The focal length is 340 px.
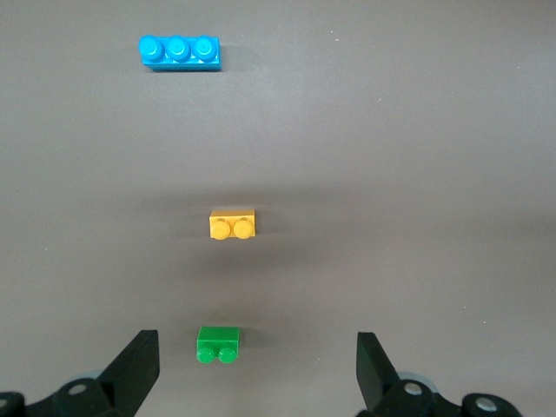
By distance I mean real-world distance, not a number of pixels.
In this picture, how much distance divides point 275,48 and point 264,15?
43mm

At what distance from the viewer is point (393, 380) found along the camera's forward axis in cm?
11.3

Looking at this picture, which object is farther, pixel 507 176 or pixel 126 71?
pixel 507 176

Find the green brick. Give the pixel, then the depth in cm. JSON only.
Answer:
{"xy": [216, 344], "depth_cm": 51.0}

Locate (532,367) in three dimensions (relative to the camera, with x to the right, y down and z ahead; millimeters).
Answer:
(476, 292, 630)

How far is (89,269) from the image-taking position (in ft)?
1.66

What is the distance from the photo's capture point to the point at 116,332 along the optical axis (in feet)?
1.75

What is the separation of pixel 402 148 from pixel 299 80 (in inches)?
7.24

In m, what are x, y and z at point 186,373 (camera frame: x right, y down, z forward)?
(-0.159, 0.272, 0.565)

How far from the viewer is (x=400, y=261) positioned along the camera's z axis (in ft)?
1.80

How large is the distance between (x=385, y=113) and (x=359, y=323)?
34.4 cm

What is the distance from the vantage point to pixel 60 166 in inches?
18.34

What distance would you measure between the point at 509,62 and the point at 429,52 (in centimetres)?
12.4

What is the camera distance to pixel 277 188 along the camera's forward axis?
1.649 feet

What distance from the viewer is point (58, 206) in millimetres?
479

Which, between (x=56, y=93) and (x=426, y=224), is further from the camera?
(x=426, y=224)

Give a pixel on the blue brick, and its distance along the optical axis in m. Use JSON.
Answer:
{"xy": [180, 53], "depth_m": 0.402}

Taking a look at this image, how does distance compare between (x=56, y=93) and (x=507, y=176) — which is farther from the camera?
(x=507, y=176)

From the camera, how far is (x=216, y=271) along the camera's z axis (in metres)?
0.53

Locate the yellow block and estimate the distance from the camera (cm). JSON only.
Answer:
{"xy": [232, 224], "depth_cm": 46.8}
